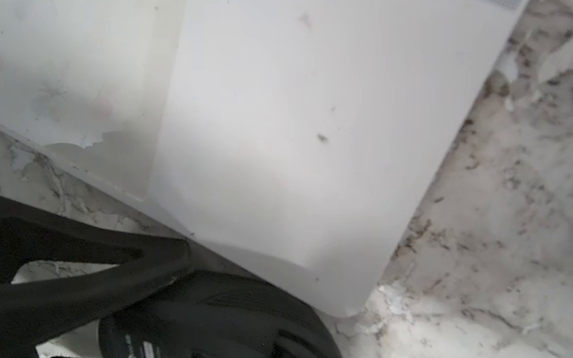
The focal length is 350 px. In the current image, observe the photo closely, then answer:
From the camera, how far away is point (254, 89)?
0.353ft

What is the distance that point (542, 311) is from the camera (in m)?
0.110

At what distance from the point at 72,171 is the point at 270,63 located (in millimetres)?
89

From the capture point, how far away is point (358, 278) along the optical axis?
11.1cm

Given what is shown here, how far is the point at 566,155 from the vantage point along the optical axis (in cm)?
9.7

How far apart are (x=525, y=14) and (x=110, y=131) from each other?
13.0 cm

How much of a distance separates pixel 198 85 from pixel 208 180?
1.15 inches

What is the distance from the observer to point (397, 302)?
12.1 centimetres

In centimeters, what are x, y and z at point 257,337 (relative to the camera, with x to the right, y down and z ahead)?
(-0.9, 4.5, 10.5)

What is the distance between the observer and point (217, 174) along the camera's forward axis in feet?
0.388

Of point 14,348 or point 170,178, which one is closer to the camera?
point 14,348

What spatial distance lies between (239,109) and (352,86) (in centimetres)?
3.5

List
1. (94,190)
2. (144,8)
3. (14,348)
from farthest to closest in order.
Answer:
(94,190) → (144,8) → (14,348)

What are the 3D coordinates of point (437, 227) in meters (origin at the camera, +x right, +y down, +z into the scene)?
(0.047, 0.015, 0.111)

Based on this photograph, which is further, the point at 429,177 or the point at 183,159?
the point at 183,159

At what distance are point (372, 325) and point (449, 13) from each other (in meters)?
0.095

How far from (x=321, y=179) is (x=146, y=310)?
70mm

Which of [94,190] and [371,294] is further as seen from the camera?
[94,190]

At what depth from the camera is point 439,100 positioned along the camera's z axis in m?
0.094

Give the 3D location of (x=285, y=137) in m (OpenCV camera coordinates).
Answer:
(0.000, -0.012, 0.109)

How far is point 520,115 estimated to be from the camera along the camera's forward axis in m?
0.098

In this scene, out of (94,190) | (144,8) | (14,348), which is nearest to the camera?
(14,348)

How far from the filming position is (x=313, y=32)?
99 millimetres
